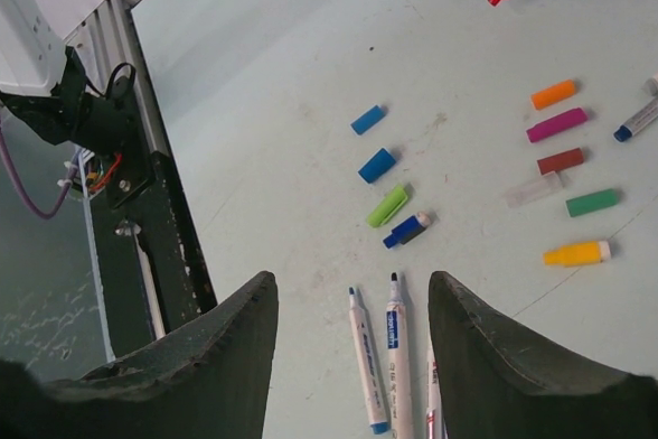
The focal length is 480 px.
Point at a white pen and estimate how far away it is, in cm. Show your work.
Location: (358, 318)
Opposite edges: (352, 288), (380, 433)
Apparent size = sqrt((380 - 352)^2 + (433 - 288)^2) = 148 px
Real size: about 11.0 cm
Depth = focal length * real size / apparent size = 480 * 11.0 / 148 = 35.7 cm
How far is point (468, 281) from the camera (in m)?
0.356
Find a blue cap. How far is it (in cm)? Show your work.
Location: (381, 161)
Opposite edges: (365, 178), (390, 153)
Apparent size = sqrt((390 - 365)^2 + (178 - 153)^2) = 35 px
Real size: about 3.0 cm
Depth = focal length * real size / apparent size = 480 * 3.0 / 35 = 41.1 cm
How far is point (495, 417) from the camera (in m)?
0.078
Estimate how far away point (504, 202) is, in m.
0.363
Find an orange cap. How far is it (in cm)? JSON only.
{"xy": [562, 91], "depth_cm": 36.1}
